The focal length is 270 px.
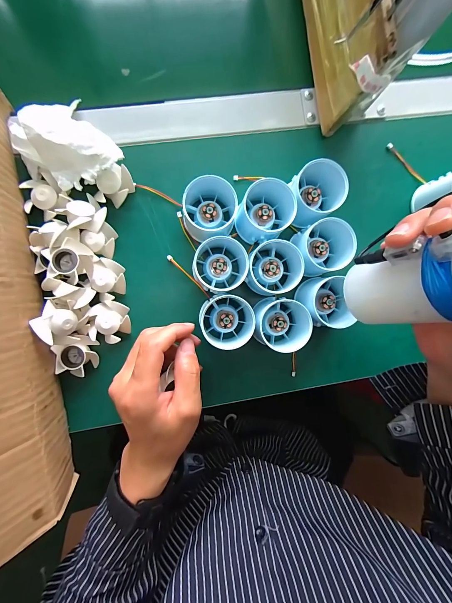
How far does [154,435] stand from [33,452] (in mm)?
102

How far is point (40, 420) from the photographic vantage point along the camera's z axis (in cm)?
23.1

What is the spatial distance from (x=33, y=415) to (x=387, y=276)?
0.987 feet

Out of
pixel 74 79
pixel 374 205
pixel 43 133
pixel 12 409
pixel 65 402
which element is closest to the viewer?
pixel 12 409

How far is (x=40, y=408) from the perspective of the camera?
0.233m

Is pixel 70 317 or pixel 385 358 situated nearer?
pixel 70 317

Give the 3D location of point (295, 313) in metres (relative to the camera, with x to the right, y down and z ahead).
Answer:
(0.078, 0.013, 0.298)

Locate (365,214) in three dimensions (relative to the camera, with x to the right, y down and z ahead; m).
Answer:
(0.165, -0.103, 0.315)

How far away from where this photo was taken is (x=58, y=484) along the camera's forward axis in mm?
243

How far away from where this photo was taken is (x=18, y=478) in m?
0.213

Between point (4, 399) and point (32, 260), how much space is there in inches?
5.16

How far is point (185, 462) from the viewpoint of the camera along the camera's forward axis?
292 mm

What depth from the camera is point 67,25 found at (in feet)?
1.783

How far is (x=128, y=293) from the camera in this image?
0.290 m

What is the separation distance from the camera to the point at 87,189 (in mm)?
269

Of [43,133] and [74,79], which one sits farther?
[74,79]

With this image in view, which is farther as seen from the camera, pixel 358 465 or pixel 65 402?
pixel 358 465

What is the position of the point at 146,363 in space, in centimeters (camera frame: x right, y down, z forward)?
(-6.4, 5.0, 21.4)

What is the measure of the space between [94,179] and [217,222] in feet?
0.416

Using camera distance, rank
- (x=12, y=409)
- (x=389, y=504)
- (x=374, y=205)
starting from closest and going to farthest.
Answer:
1. (x=12, y=409)
2. (x=374, y=205)
3. (x=389, y=504)

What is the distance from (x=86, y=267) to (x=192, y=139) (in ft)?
0.584

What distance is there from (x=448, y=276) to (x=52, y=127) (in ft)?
1.077

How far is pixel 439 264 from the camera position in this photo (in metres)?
0.150
